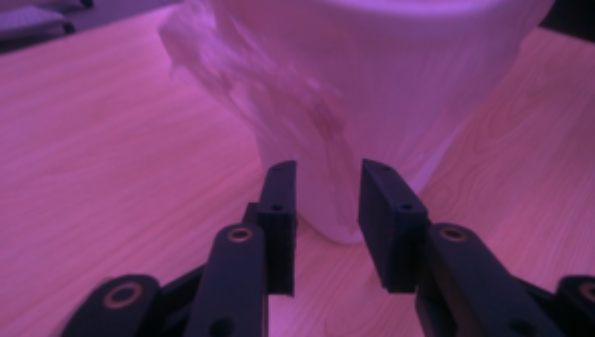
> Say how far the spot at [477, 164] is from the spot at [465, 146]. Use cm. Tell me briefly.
Close to 2.1 centimeters.
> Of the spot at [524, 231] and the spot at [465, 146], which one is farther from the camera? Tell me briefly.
The spot at [465, 146], I'd say.
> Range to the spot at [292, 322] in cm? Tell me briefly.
Approximately 17.6 centimeters.
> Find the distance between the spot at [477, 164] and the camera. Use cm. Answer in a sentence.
Its depth is about 25.7 centimeters.
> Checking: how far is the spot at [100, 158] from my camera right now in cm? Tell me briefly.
Roughly 25.7 centimeters.
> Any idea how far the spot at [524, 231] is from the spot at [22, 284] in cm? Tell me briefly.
Approximately 33.5 centimeters.
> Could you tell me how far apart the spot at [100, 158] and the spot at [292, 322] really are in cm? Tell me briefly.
Just about 20.8 centimeters.
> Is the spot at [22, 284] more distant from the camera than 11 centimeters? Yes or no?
yes
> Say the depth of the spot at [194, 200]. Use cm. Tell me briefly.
Depth: 23.0 centimeters.
